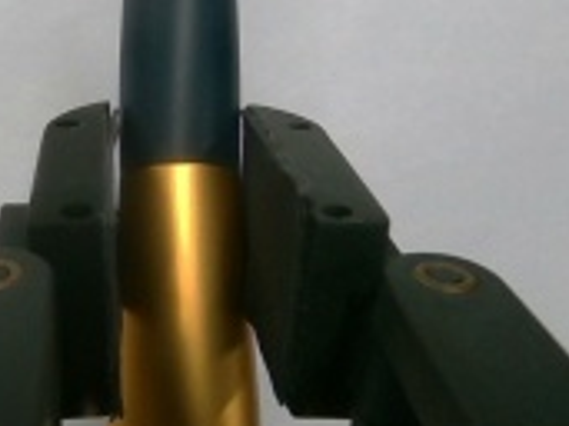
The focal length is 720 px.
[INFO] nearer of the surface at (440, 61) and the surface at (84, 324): surface at (84, 324)
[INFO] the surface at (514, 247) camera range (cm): 18.3
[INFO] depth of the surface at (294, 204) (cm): 8.9
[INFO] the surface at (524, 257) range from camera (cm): 18.4
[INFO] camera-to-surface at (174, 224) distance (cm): 10.3
